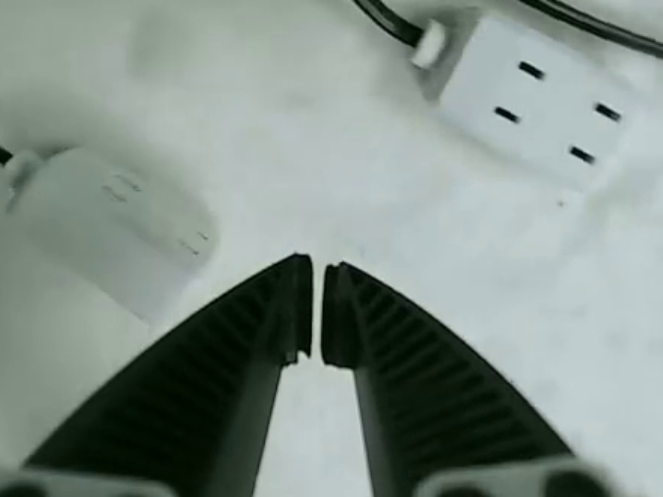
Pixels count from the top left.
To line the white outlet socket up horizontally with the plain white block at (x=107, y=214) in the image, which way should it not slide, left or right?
Right
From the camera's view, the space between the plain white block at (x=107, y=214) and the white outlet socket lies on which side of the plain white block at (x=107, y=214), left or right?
Right
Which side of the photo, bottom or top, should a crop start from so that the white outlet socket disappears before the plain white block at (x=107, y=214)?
Top
